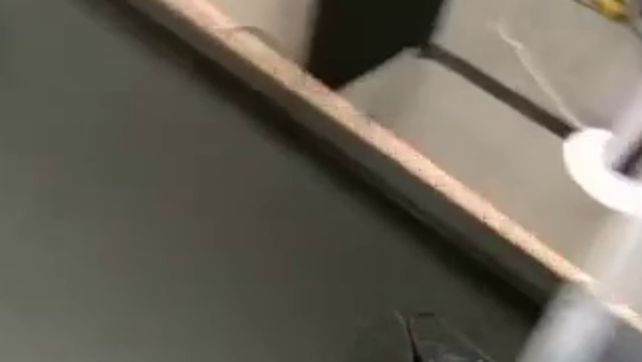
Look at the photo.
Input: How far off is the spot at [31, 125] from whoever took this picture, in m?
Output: 0.403 m
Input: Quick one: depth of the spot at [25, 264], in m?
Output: 0.342 m
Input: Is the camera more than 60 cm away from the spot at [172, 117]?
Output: no
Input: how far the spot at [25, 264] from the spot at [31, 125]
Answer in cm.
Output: 10.1 cm
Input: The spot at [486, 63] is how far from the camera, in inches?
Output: 83.1 in
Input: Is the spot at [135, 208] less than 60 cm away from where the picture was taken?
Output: yes
